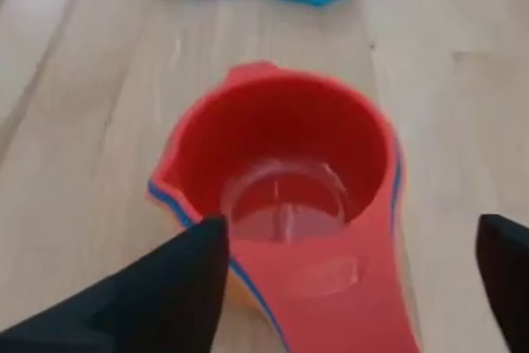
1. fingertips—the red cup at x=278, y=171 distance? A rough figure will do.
10 centimeters
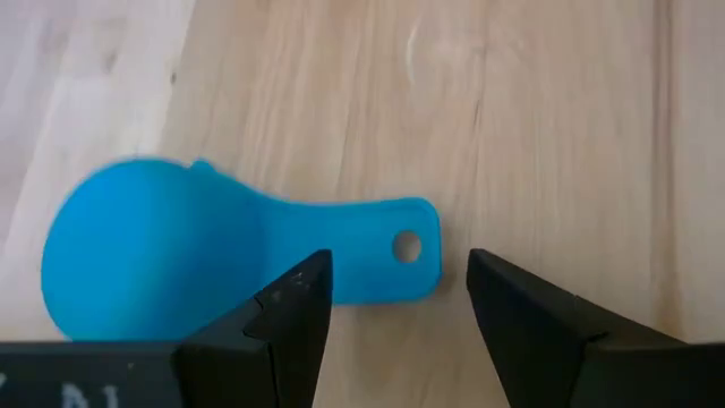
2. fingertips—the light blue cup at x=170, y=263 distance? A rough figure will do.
7 centimeters
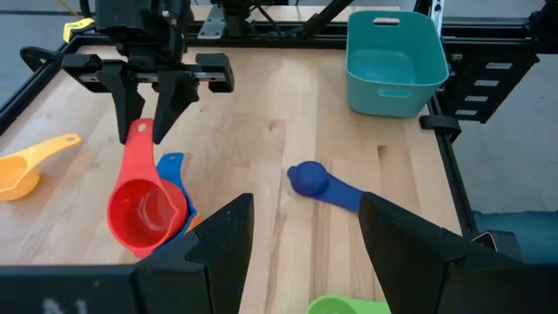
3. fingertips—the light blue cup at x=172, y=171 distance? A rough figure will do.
28 centimeters
